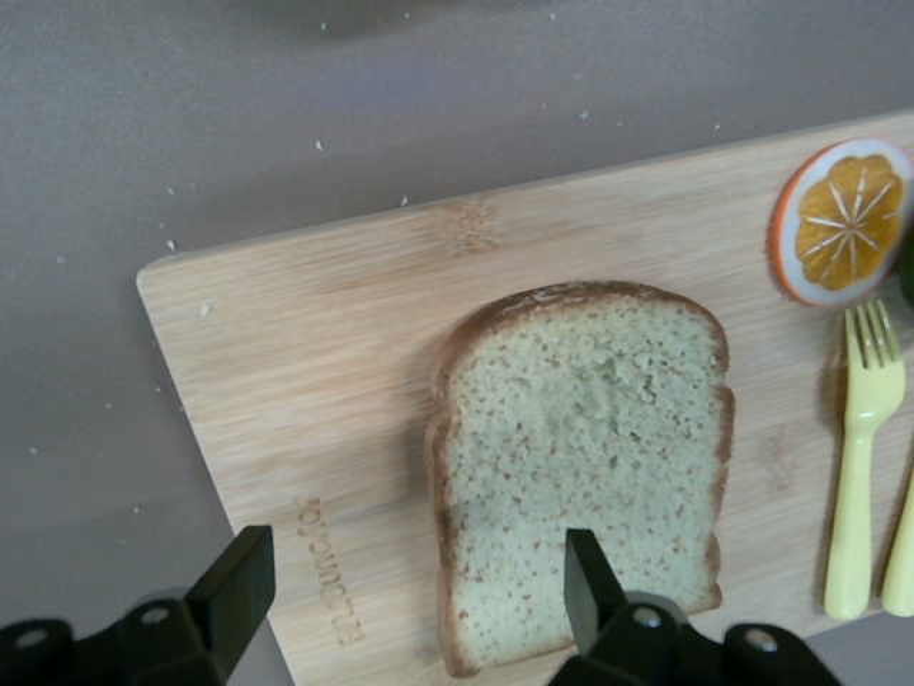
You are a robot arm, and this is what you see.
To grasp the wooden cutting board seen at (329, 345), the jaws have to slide left.
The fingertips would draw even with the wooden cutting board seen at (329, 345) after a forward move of 1.8 cm.
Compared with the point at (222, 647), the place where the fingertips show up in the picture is higher.
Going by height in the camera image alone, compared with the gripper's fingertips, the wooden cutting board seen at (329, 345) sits higher.
